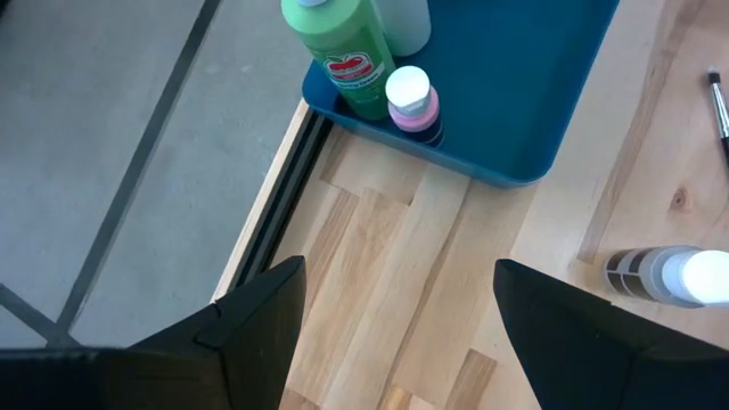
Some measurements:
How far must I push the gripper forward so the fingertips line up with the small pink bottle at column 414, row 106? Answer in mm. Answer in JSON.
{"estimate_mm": 133}
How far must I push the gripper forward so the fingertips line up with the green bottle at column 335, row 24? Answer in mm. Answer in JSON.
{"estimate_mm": 125}
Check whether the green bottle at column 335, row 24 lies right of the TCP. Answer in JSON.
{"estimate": false}
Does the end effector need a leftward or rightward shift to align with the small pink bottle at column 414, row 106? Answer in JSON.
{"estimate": "right"}
